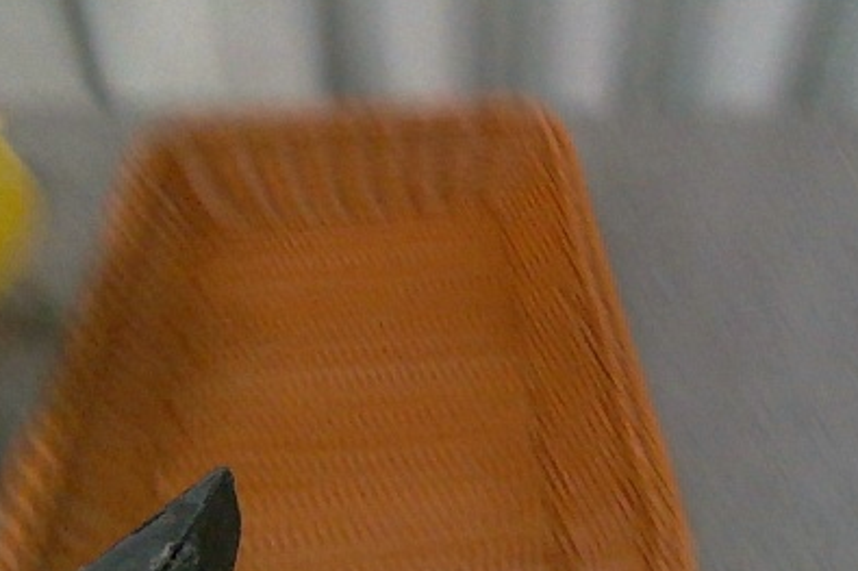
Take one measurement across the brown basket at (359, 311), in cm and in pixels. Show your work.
Actual span ≈ 25.8 cm
Edges: (24, 436), (644, 391)
Span in pixels = √((644 - 24)² + (436 - 391)²) = 622 px
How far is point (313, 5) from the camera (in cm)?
58.8
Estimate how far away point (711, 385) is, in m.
0.489
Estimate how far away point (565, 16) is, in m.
0.614
